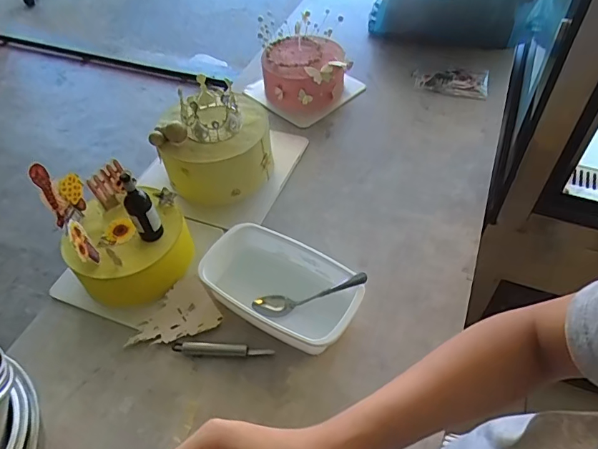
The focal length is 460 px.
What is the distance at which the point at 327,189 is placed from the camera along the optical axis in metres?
0.83

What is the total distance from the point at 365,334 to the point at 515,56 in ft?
3.03

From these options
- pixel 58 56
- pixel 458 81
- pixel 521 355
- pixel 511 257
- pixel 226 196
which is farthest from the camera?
pixel 58 56

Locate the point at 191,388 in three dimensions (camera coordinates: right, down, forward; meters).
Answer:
(-0.143, 0.218, 0.608)

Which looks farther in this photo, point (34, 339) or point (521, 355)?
point (34, 339)

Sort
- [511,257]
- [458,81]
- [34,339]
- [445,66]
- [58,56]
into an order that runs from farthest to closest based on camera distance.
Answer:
[58,56] > [445,66] > [458,81] > [511,257] > [34,339]

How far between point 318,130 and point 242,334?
0.47 metres

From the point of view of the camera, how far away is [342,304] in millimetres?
621

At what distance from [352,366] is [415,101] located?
629 mm

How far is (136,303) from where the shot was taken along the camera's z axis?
0.69 metres

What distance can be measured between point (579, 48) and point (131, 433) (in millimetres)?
846

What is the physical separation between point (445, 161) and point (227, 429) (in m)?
0.74

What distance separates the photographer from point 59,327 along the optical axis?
26.47 inches

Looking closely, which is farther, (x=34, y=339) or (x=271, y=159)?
(x=271, y=159)

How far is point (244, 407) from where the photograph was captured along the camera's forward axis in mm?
595

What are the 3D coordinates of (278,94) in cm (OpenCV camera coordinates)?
(-4.2, -26.8, 93.9)

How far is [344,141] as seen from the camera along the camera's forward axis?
894mm

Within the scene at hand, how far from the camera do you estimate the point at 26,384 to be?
0.50 meters

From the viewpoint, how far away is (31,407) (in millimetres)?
489

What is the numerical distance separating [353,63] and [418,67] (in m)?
0.16

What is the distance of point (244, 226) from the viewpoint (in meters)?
0.70

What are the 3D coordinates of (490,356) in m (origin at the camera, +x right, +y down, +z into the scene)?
(0.147, 0.101, 0.350)

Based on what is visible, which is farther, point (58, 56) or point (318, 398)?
point (58, 56)
